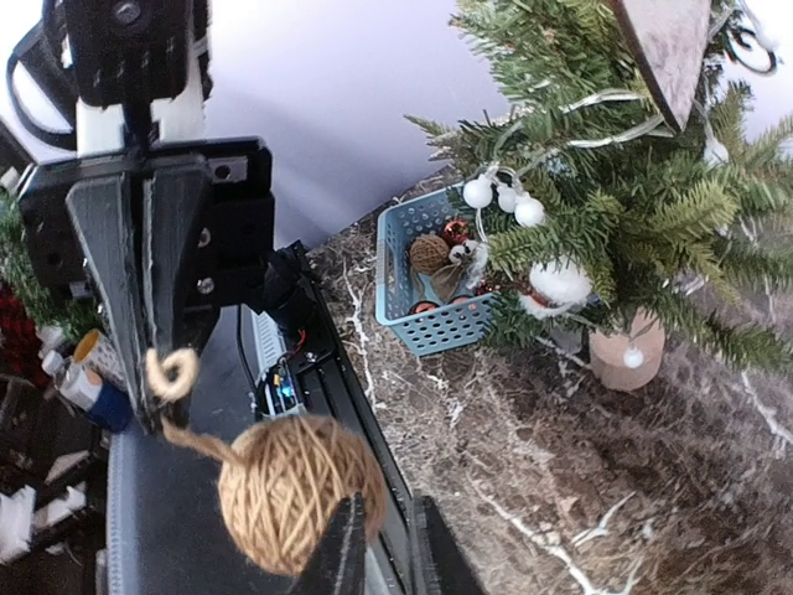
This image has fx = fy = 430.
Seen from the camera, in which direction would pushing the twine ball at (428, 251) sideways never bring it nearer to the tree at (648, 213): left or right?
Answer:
Left
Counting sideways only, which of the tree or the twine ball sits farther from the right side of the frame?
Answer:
The twine ball
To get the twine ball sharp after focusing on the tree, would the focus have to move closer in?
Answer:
No
